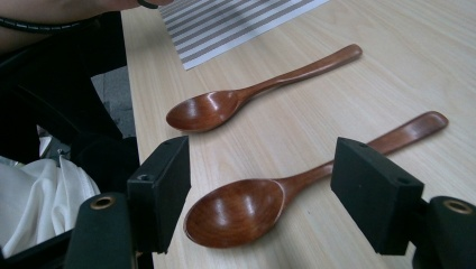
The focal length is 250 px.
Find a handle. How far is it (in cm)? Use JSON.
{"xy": [349, 53], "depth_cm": 21.7}
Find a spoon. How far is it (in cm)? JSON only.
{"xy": [235, 214], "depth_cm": 15.5}
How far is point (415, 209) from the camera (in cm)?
6.7
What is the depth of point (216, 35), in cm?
30.5
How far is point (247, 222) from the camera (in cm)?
15.0
